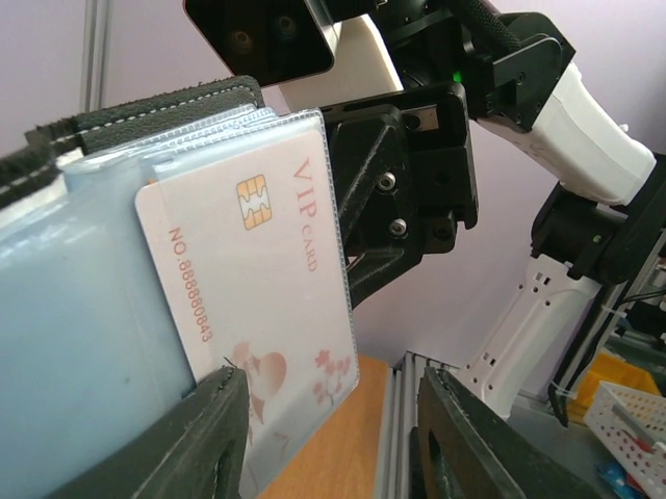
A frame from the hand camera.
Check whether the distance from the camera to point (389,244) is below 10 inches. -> yes
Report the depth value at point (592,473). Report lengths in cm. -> 62.9 centimeters
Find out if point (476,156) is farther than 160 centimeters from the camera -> no
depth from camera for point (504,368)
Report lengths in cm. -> 43.7 centimeters
